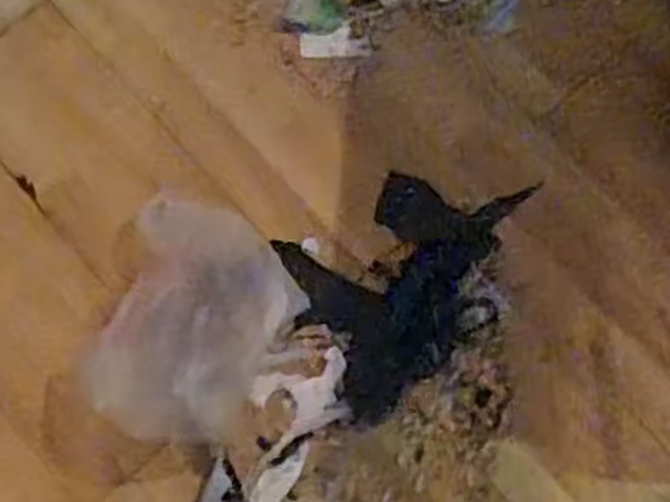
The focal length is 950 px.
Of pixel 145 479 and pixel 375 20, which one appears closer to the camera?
pixel 145 479

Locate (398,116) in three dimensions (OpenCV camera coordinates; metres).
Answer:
(0.092, -0.194, 1.373)

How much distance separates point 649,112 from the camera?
138.4 centimetres

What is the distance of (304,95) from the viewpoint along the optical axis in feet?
4.53

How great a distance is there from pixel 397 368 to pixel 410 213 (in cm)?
22.1

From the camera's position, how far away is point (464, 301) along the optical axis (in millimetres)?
1284

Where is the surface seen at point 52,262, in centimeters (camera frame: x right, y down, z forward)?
(-38.6, 1.6, 130.4)

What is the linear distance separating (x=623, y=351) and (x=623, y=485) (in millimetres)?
175

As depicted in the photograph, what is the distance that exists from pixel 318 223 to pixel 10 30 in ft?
1.75

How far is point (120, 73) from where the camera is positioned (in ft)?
4.51

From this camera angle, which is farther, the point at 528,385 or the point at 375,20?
the point at 375,20

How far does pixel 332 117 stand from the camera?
4.502 feet

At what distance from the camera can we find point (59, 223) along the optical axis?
1320 millimetres

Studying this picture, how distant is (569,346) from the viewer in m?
1.26

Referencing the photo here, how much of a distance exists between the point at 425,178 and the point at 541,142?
0.591ft

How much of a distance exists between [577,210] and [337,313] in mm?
375

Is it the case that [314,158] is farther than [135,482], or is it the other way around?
[314,158]

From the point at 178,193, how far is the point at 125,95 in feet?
0.56

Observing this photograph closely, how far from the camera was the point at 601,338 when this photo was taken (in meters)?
1.26

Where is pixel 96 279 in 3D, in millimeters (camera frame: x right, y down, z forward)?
(-324, 39, 1297)

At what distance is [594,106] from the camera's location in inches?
54.76
